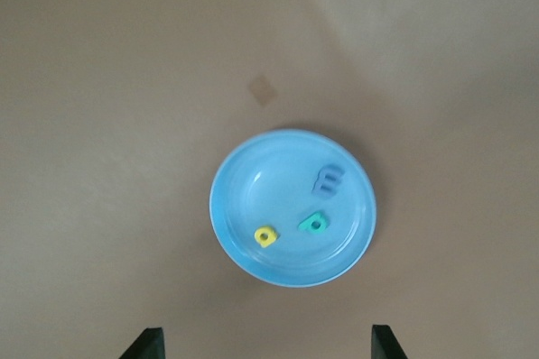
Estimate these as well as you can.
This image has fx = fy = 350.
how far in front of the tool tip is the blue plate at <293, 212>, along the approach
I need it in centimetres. 27.5 cm
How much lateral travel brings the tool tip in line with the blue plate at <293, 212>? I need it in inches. 0.5 in to the right
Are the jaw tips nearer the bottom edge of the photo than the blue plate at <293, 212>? yes
